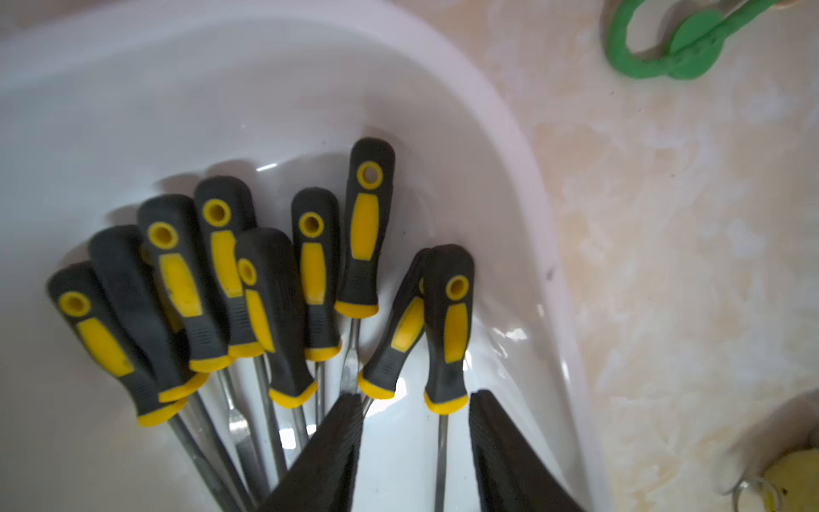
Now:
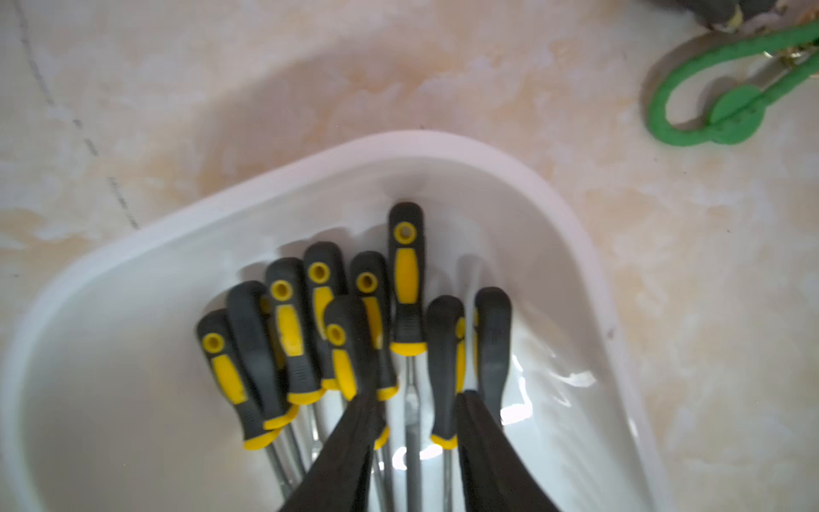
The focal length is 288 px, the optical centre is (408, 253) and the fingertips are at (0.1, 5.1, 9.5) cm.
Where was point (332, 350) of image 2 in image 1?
[245, 291]
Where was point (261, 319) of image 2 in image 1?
[143, 272]
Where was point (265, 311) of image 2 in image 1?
[147, 262]
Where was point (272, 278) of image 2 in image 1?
[149, 219]
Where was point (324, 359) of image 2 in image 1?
[232, 319]
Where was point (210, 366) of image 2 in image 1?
[76, 333]
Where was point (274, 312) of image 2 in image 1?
[158, 263]
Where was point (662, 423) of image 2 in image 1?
[595, 365]
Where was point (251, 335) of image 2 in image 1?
[130, 292]
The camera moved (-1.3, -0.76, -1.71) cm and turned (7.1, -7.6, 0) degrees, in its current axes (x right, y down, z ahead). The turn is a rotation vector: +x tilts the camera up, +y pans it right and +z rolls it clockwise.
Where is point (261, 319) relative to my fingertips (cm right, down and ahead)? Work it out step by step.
In image 1: (143, 272)
Lens distortion: small
Corrected for the turn = (143, 272) rotated by (-7.1, 7.6, 0) degrees = (203, 305)
Parallax in x = 203 - 261 = -58 px
Pixels from centre = 203 - 408 = -205 px
Depth = (focal length * move right - pixels from centre * move ahead) / parallax = (288 * (-1.3) - (-205) * (-1.71)) / (-58) = (-374.4 - 350.55) / (-58) = -724.95 / (-58) = 12.5 cm
Right of the camera: about -6.4 cm
Down from the camera: about 2.7 cm
From the fingertips = (right, down, depth) - fingertips = (-6.4, 2.7, 12.5) - (0.1, 5.1, 9.5) = (-6.5, -2.4, 3.0) cm
Would the fingertips close on that exact spot? no
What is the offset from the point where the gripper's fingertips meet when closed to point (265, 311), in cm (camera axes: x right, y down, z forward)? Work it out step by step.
In image 1: (147, 262)
Lens distortion: small
Corrected for the turn = (147, 262) rotated by (-7.1, 7.6, 0) degrees = (207, 295)
Parallax in x = 207 - 265 = -58 px
Pixels from centre = 207 - 408 = -201 px
Depth = (focal length * move right - pixels from centre * move ahead) / parallax = (288 * (-1.3) - (-201) * (-1.71)) / (-58) = (-374.4 - 343.71) / (-58) = -718.11 / (-58) = 12.4 cm
Right of the camera: about -6.2 cm
Down from the camera: about 2.3 cm
From the fingertips = (right, down, depth) - fingertips = (-6.2, 2.3, 12.4) - (0.1, 5.1, 9.5) = (-6.3, -2.8, 2.9) cm
Would the fingertips close on that exact spot? no
